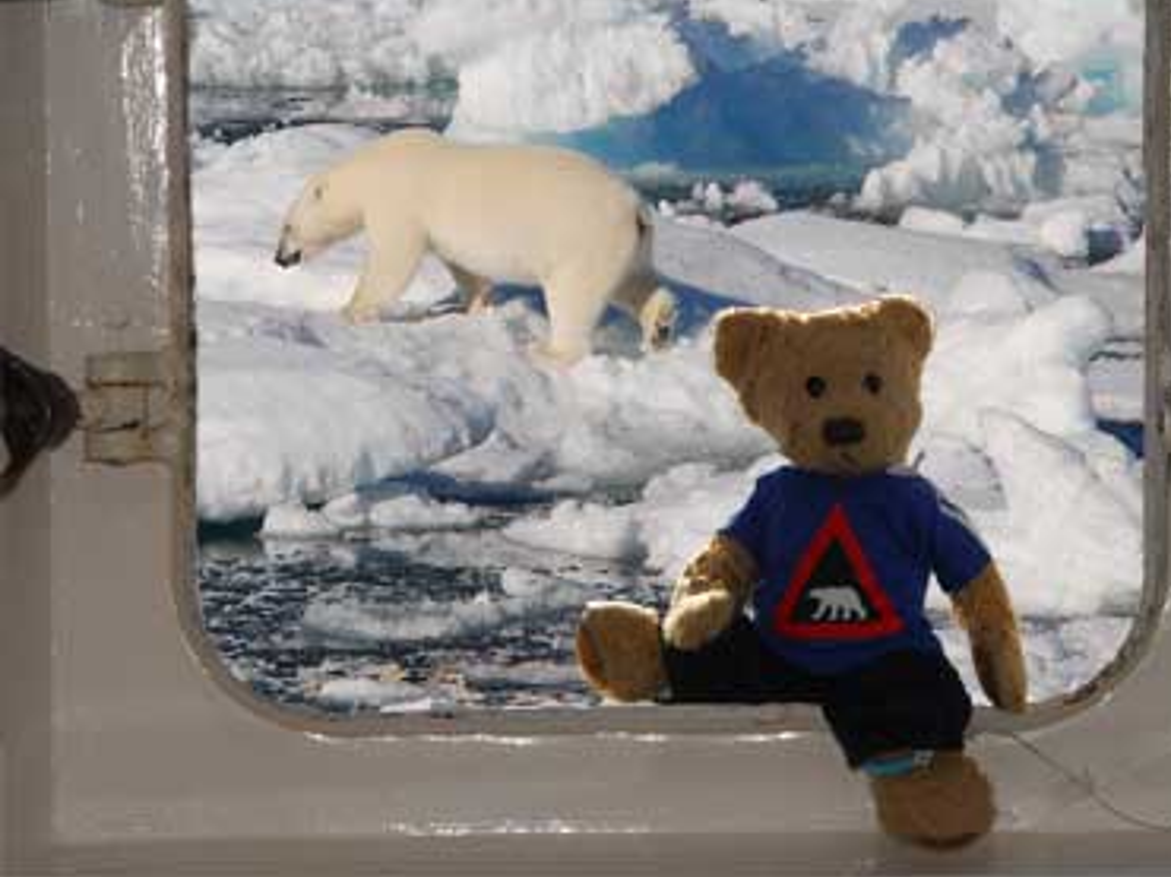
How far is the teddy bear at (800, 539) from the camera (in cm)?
268.4
